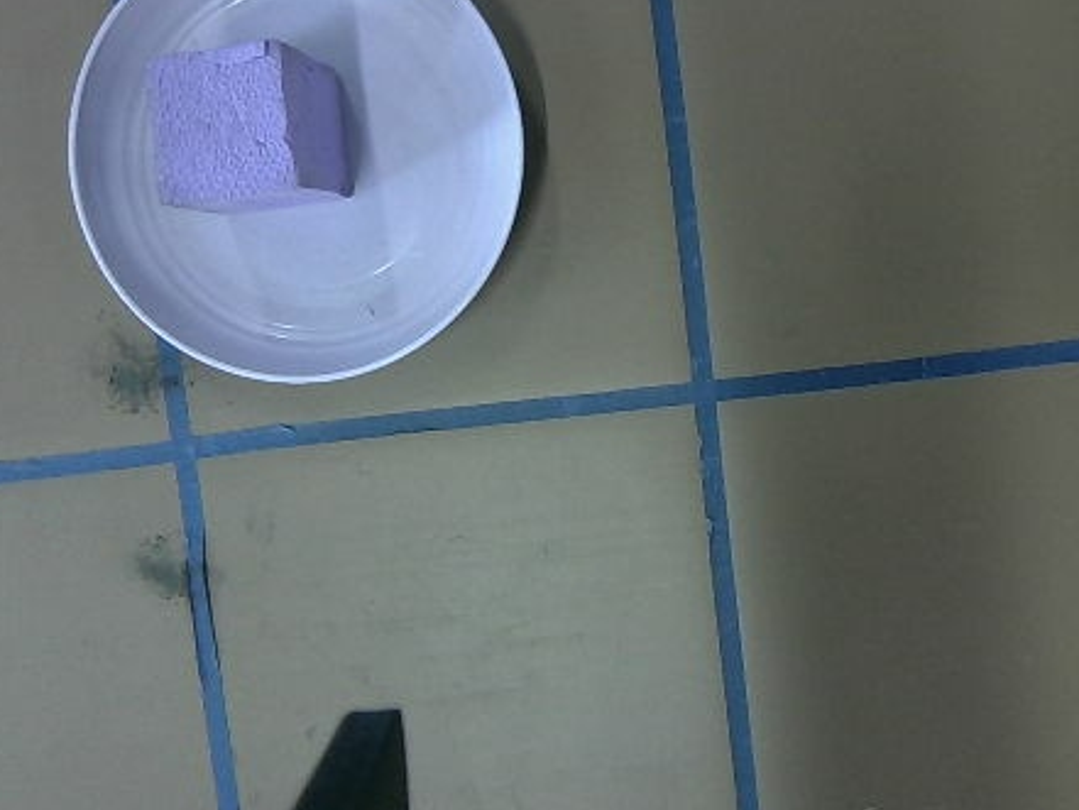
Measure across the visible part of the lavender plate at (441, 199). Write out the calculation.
True size ~ 19.9 cm
Edge pixels: (69, 150), (524, 150)
Size in pixels = 524 - 69 = 455 px
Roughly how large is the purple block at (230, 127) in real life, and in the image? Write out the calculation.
True size ~ 8.1 cm
Edge pixels: (152, 139), (345, 112)
Size in pixels = sqrt((345 - 152)**2 + (139 - 112)**2) = 195 px
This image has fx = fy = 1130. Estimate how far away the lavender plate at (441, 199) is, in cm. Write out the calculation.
Distance from the camera = focal length * true size / size in pixels = 1130 * 19.9 / 455 = 49.4 cm
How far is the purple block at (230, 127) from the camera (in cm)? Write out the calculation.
Distance from the camera = focal length * true size / size in pixels = 1130 * 8.1 / 195 = 46.9 cm
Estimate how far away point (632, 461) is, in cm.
51.0
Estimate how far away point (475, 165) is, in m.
0.50
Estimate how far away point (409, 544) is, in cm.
51.8
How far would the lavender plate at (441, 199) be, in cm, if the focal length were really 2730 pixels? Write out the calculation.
Distance from the camera = focal length * true size / size in pixels = 2730 * 19.9 / 455 = 119.4 cm
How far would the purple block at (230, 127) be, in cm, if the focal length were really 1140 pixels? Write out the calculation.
Distance from the camera = focal length * true size / size in pixels = 1140 * 8.1 / 195 = 47.4 cm
